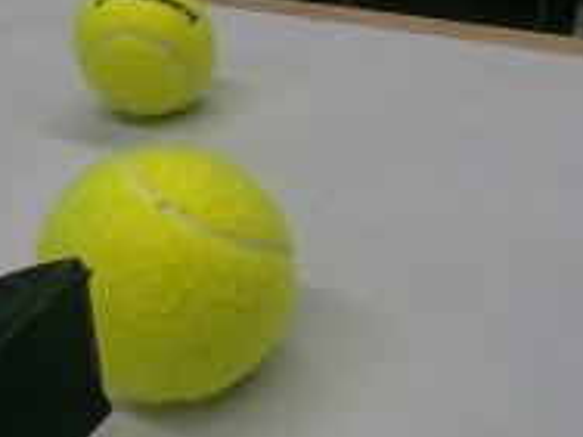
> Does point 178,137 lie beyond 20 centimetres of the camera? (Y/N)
Y
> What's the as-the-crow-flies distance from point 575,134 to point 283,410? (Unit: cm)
21.0 centimetres
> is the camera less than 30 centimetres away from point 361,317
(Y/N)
Y
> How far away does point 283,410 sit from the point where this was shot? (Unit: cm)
18.4 centimetres
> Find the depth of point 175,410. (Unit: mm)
187 millimetres
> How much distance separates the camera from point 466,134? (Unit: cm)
31.9 centimetres
